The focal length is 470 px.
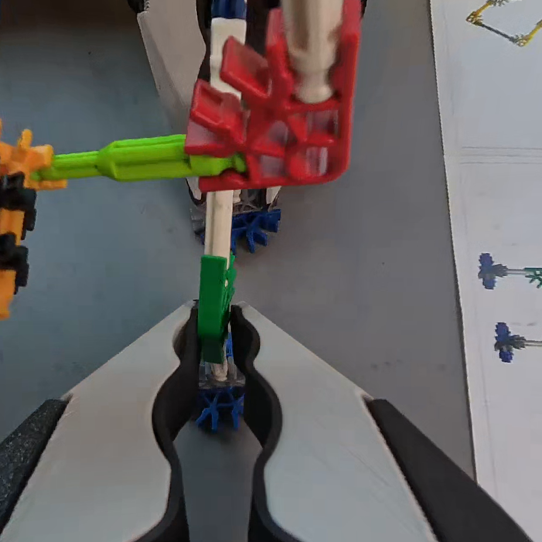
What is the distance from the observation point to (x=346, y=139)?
8.8 centimetres

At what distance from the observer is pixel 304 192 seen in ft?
0.728

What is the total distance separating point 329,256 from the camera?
0.206 metres

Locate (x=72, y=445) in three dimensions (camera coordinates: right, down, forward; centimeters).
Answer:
(-3.6, 3.1, 7.7)

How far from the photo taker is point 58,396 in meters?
0.169

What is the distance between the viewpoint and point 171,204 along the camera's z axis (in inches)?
8.50

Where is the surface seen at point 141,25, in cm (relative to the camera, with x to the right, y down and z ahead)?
(-4.7, -8.2, 17.9)

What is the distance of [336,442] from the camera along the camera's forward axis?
84mm

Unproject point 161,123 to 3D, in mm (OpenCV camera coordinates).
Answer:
(-55, -68, 240)

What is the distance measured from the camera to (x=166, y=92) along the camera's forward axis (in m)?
0.183

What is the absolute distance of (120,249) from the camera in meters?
0.204

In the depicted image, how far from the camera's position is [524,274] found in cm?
20.5
